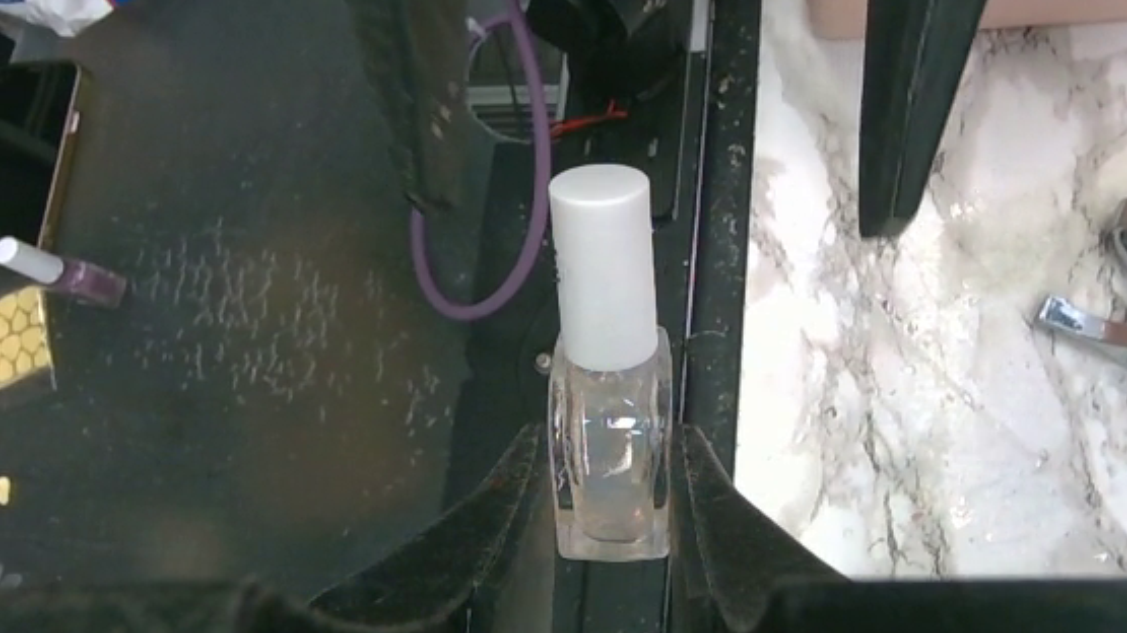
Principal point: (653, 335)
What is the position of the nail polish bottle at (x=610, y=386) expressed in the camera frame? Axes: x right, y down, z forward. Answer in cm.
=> (-0.7, 0.8, 13.0)
